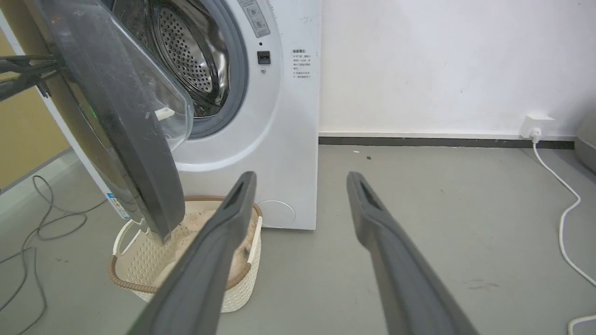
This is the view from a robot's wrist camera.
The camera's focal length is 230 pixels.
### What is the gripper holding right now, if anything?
Nothing

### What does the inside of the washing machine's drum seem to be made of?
It seems to be made of shiny metal with small holes in it.

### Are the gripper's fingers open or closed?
The gripper is open, with a gap between its two fingers.

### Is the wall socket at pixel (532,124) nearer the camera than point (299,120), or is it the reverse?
point (299,120)

